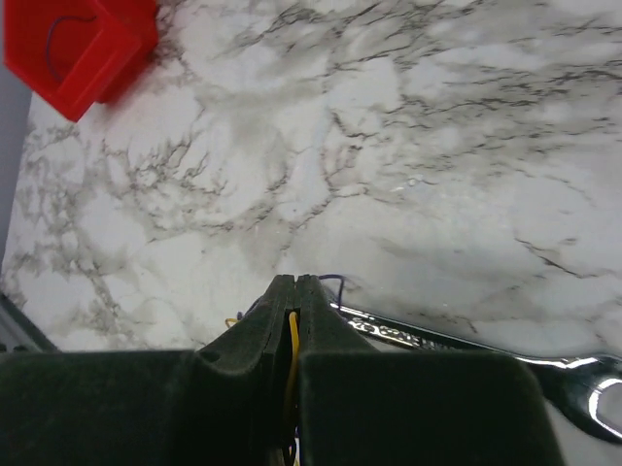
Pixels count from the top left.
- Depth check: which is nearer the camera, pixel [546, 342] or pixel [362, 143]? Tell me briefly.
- Going with pixel [546, 342].
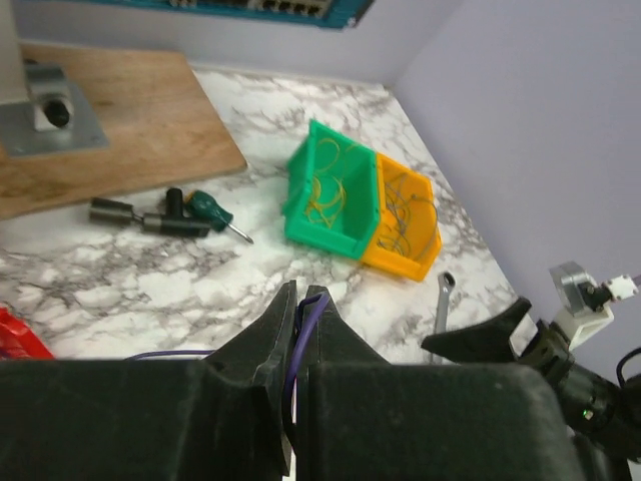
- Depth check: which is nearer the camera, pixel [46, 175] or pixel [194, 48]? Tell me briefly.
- Going with pixel [46, 175].
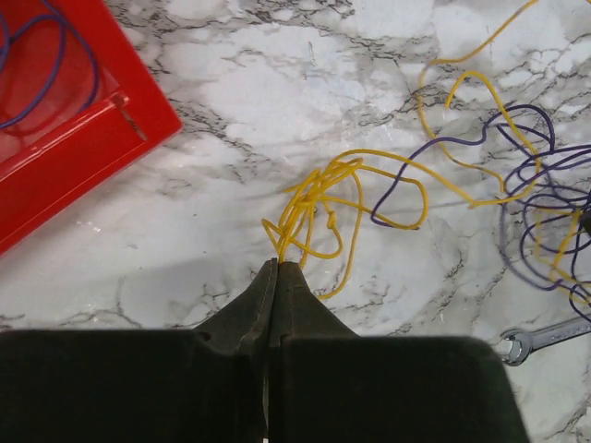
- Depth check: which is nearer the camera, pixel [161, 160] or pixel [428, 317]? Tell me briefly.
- Going with pixel [161, 160].
